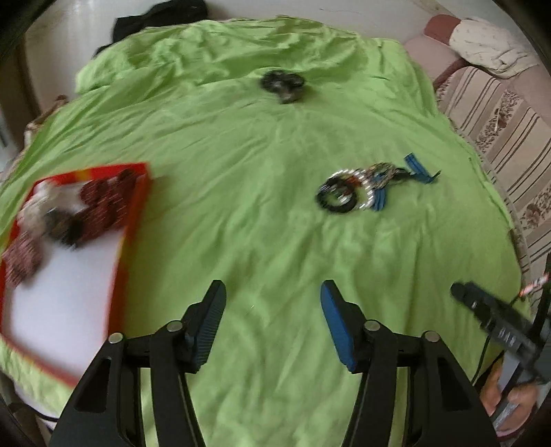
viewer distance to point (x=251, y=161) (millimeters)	273
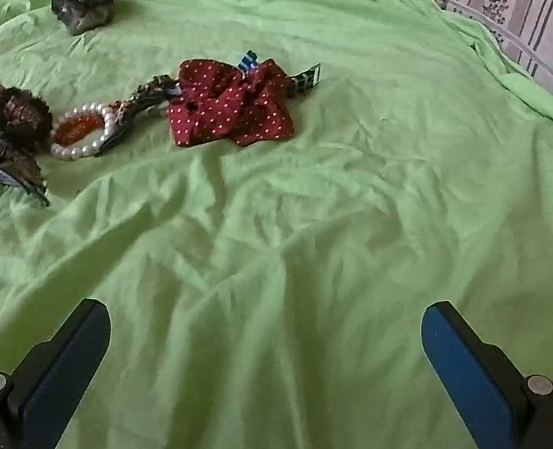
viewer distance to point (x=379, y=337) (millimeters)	167
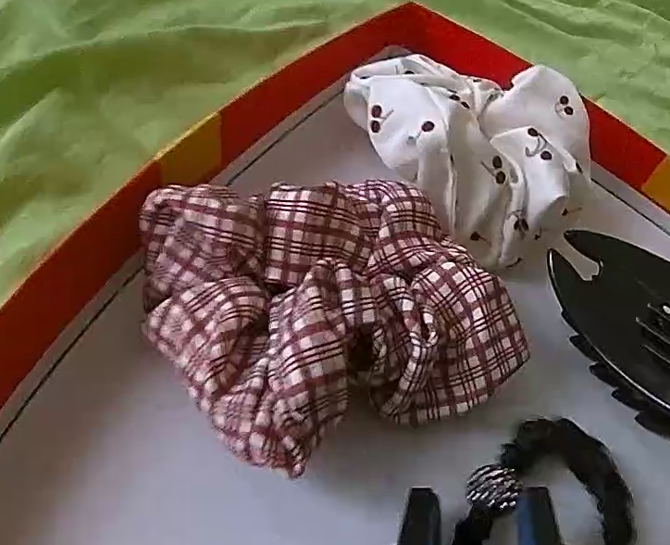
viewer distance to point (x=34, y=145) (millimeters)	166
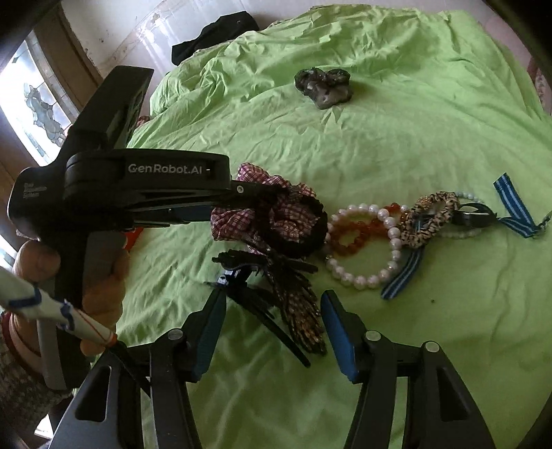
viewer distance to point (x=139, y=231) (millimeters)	252
